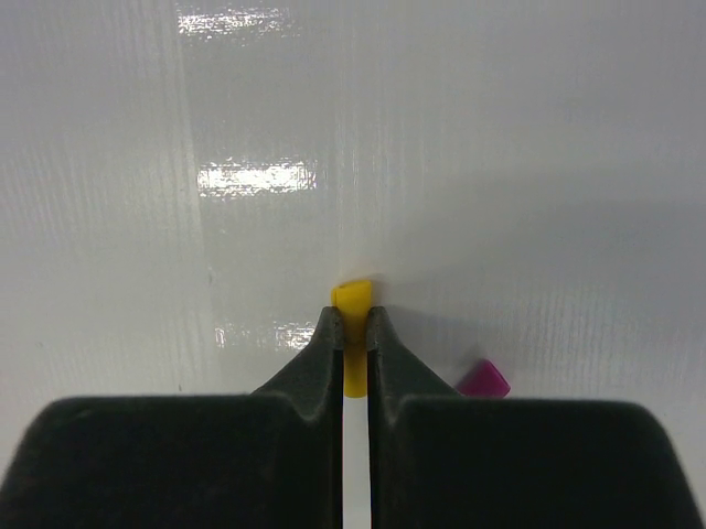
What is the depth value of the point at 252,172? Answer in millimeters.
141 mm

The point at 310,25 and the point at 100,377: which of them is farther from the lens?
the point at 100,377

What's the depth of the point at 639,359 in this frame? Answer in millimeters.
143 mm

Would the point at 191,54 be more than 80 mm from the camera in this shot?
yes

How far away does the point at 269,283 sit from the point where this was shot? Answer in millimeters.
152 mm

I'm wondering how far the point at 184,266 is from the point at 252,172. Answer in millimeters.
43 mm

